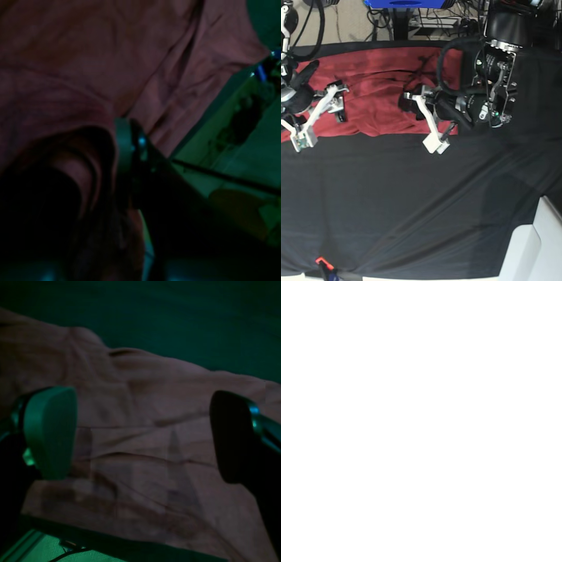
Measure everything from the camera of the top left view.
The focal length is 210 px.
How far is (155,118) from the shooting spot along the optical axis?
8.11 inches

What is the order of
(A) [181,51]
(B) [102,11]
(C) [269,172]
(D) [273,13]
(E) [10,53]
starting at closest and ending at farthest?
(E) [10,53]
(B) [102,11]
(A) [181,51]
(D) [273,13]
(C) [269,172]

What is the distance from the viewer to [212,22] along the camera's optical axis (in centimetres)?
26.6

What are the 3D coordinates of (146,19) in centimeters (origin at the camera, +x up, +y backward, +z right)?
(10.1, -18.1, 0.4)

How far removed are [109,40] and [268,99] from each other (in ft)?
14.086

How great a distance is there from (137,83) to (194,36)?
93 millimetres

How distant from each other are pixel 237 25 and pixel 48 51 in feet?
0.980

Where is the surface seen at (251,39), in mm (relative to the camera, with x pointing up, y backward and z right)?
(154, -349, 166)

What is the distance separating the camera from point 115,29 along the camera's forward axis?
0.526 feet

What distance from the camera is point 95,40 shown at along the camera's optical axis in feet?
0.491

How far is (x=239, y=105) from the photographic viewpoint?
298.7cm

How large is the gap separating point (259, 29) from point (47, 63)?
0.432m

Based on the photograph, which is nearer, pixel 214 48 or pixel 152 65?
pixel 152 65

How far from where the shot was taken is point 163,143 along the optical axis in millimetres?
224

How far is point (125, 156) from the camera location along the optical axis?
0.092 metres

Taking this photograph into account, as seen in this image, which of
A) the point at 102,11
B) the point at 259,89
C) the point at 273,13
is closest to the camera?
the point at 102,11

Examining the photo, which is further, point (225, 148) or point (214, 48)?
point (225, 148)

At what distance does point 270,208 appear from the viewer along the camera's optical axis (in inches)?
52.46

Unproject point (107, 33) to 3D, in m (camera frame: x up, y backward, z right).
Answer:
(0.079, -0.155, -0.025)

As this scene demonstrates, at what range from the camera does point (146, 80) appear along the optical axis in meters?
0.190

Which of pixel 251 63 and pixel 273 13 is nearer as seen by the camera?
pixel 251 63

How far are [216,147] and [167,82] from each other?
2725mm

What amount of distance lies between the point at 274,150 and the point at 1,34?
333.1cm
